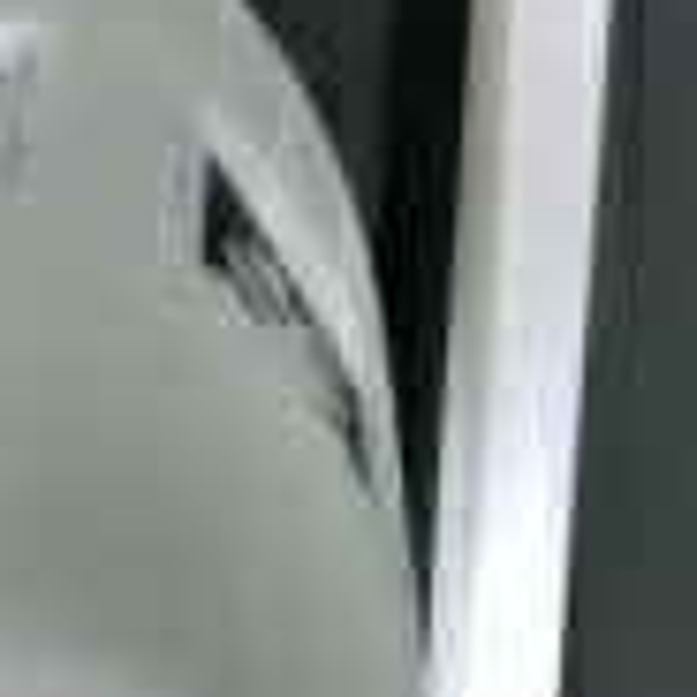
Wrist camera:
<question>Does the spot at pixel (685, 632) lie farther from the camera than the spot at pixel (534, 125)? Write 1 for yes and 0 for no.</question>
<answer>1</answer>
<question>What's the camera's distance to the spot at pixel (458, 594) (mm)?</question>
<answer>About 254 millimetres.</answer>
<question>Estimate the camera's range to the spot at pixel (678, 564). Answer in mm.</question>
<answer>About 288 millimetres.</answer>
<question>What's the distance to the spot at pixel (481, 625) from the camera position (mm)?</question>
<answer>About 246 millimetres.</answer>
<question>Has the spot at pixel (450, 117) got more than 650 millimetres of space between it and the camera? Write 1 for yes and 0 for no.</question>
<answer>0</answer>
